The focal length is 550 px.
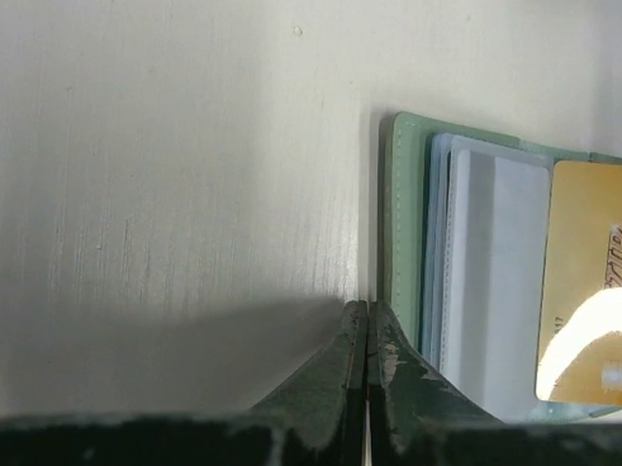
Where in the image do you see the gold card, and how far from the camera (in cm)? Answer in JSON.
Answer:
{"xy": [616, 283], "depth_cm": 17.8}

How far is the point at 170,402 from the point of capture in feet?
0.41

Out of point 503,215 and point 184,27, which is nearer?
point 184,27

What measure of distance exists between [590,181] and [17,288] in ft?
0.55

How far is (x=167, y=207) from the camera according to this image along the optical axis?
0.13 metres

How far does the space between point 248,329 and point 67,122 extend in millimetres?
60

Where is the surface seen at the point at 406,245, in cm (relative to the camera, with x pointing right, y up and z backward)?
(2.8, -0.4, -15.9)

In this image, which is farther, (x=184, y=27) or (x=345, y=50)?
(x=345, y=50)

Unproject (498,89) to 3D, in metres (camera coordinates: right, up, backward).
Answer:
(0.065, 0.050, -0.184)

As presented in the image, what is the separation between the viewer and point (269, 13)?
0.461 feet

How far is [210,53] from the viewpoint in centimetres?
13.3

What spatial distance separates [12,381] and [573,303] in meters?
0.16

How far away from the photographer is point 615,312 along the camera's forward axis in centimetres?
17.8

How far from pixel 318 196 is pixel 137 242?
4.7cm

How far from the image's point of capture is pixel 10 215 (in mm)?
112

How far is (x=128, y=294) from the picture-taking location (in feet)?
0.40

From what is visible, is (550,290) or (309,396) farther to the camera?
(550,290)

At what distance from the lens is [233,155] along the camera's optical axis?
135 millimetres
